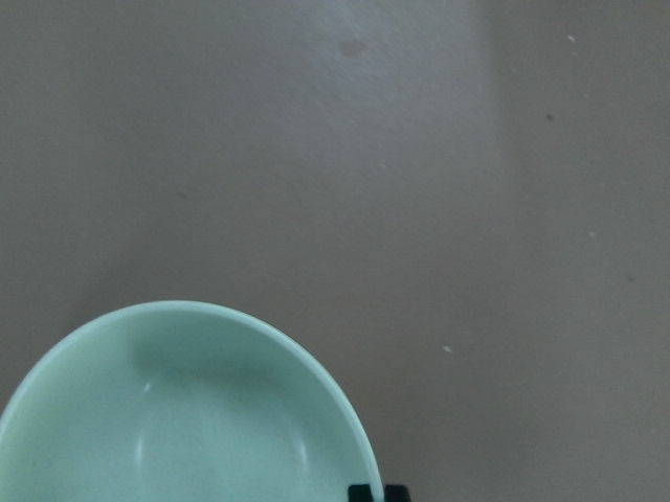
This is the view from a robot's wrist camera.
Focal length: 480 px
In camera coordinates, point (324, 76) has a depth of 10 inches.
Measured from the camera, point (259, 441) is 8 inches away.
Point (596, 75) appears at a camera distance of 10 inches.
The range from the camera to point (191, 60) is 10 inches.
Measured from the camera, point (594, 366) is 9 inches away.
